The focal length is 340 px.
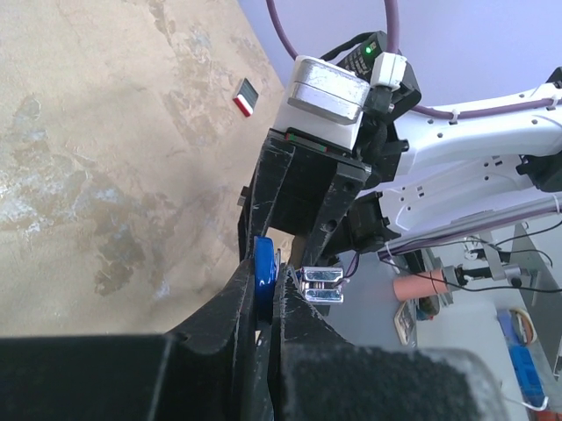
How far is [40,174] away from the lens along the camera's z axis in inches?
10.38

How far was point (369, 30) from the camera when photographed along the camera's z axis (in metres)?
0.68

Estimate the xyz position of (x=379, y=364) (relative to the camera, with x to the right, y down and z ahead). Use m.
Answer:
(0.009, 0.014, 0.032)

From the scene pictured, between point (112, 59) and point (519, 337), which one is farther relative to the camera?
point (519, 337)

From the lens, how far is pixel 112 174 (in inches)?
12.54

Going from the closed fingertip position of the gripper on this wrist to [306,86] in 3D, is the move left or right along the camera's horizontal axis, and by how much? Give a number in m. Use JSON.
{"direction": "right", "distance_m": 0.019}

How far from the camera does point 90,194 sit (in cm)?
29.3

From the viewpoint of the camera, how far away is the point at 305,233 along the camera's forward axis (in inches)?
10.40

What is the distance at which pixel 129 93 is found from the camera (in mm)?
366

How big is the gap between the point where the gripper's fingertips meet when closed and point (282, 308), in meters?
0.06

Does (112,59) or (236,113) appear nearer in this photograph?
(112,59)

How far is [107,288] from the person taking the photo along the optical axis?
28.1 centimetres

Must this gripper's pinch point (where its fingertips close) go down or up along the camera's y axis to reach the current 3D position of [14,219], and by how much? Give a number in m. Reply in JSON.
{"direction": "up", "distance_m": 0.020}

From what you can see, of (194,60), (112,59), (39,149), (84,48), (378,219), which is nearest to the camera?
(39,149)

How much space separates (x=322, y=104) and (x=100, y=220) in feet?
0.71

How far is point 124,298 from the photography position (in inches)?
11.45

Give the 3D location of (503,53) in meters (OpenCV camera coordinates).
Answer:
(0.408, -0.302, 0.636)

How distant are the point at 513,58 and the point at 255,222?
2.174 ft

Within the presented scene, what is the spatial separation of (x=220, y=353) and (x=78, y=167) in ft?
0.95

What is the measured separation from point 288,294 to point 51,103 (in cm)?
29.7

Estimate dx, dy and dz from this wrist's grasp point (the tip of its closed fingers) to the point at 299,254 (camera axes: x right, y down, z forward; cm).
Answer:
(1.8, 0.7, 11.5)

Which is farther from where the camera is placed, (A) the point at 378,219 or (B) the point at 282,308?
(A) the point at 378,219

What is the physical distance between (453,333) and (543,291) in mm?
2128

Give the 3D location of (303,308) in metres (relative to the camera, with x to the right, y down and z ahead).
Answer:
(0.005, 0.026, 0.093)

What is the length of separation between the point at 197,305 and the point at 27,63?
0.26m

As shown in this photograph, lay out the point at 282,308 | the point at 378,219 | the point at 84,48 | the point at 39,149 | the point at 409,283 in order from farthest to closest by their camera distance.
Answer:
1. the point at 409,283
2. the point at 378,219
3. the point at 84,48
4. the point at 39,149
5. the point at 282,308

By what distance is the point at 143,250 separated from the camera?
32.2cm
